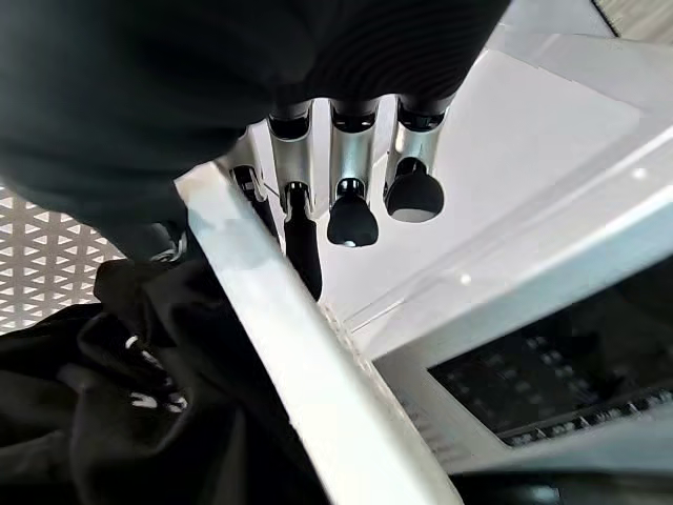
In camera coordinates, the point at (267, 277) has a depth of 3.4 inches.
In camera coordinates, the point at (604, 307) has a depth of 7.6 inches.
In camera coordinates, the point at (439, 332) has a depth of 9.4 inches.
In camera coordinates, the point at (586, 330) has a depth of 8.0 inches.
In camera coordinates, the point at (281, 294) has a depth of 3.3 inches.
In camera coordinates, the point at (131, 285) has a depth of 7.6 inches.
